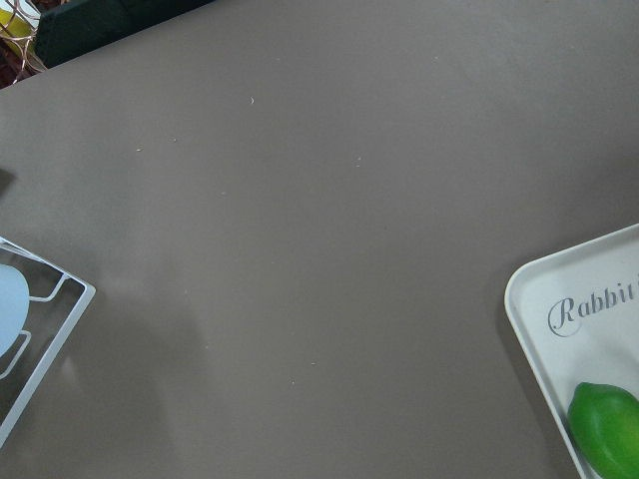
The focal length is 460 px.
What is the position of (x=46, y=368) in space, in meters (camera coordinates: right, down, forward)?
(-0.233, 0.108, 0.395)

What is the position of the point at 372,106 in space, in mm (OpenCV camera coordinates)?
(49, -127, 433)

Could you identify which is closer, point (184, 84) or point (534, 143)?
point (534, 143)

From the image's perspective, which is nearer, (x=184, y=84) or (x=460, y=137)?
(x=460, y=137)

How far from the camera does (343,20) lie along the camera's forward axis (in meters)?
0.46

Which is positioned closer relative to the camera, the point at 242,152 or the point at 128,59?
the point at 242,152

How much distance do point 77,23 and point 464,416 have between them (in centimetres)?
50.6

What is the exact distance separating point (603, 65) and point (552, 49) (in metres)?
0.05

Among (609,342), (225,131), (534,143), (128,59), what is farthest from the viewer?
(128,59)

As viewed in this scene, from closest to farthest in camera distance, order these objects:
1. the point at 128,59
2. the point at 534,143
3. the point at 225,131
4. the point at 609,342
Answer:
1. the point at 609,342
2. the point at 534,143
3. the point at 225,131
4. the point at 128,59

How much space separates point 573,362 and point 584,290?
57 mm

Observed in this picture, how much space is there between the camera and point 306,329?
15.06 inches

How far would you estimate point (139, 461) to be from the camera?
1.203 feet

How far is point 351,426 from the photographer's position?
1.176 feet

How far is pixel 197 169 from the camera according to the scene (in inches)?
17.07

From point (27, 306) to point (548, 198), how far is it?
1.352 feet

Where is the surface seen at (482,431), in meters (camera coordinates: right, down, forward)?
(0.122, 0.142, 0.348)

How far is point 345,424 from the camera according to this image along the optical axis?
1.178 ft

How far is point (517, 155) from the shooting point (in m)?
0.41

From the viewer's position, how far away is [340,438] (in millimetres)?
357

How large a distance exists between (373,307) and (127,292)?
21.5cm

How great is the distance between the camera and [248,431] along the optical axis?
0.36 meters

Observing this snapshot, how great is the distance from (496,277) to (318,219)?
0.16 m
